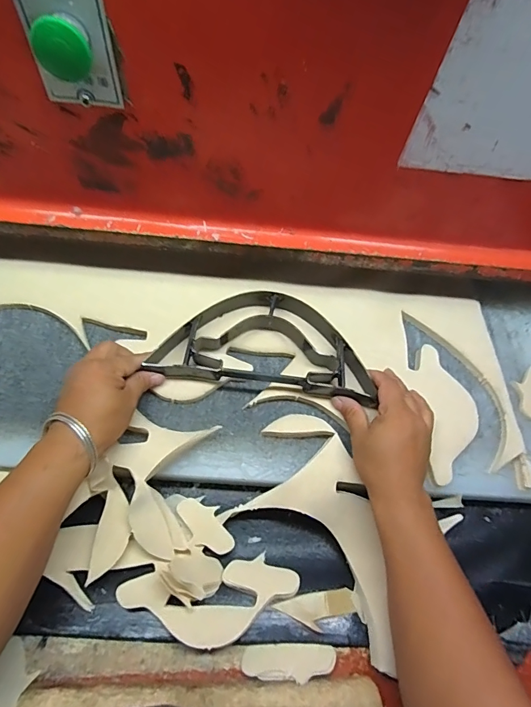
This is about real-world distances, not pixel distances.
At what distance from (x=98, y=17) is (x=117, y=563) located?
1.480 feet

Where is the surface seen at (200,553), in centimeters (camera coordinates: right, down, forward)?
(-6.5, 19.9, 40.9)

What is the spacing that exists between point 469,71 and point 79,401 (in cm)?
42.0

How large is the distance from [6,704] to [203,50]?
52.8 cm

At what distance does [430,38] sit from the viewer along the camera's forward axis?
0.29 meters

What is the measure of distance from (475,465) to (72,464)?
0.42m

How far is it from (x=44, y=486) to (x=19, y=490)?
18 millimetres

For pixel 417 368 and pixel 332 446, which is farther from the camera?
pixel 417 368

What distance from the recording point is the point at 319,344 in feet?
1.61

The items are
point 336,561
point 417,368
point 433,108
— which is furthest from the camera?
point 417,368

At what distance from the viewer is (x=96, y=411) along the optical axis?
1.236ft

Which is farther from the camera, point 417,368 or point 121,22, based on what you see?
point 417,368

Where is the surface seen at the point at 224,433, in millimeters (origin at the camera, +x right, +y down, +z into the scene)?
(-45, 88, 453)

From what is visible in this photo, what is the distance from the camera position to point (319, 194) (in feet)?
1.39

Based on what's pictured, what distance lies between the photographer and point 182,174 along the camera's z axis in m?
0.41

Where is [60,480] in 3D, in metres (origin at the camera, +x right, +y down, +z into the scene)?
(-0.172, 0.107, 0.344)

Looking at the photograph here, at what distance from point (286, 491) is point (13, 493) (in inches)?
9.68

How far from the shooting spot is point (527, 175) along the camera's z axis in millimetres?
394

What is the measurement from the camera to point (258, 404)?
18.54 inches

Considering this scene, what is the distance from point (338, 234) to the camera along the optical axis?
0.47 metres

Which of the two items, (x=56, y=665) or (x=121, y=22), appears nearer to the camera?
(x=121, y=22)

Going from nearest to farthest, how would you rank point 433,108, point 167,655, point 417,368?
point 433,108 → point 167,655 → point 417,368

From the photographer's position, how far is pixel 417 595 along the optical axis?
0.35m
